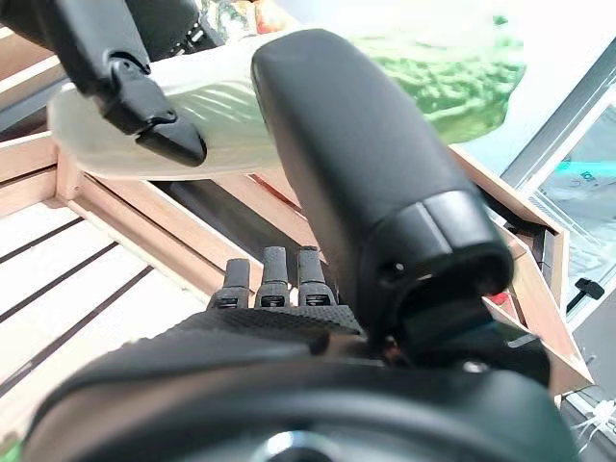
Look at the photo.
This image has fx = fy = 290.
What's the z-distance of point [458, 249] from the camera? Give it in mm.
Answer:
52 millimetres.
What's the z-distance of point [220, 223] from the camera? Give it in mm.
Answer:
482 millimetres.
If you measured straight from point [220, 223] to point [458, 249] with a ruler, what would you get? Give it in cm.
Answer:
46.1 centimetres.
